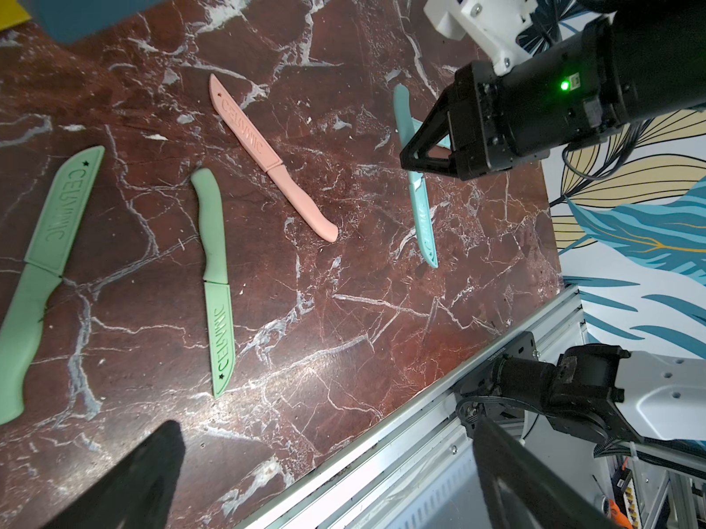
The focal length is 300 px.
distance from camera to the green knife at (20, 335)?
0.178 meters
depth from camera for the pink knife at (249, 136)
0.263 meters
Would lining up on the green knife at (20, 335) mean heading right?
No
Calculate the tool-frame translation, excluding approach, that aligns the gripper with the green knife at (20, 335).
Left by 0.185 meters / down by 0.028 meters
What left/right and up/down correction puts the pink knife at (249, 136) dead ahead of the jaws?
Left by 0.068 meters / up by 0.063 meters
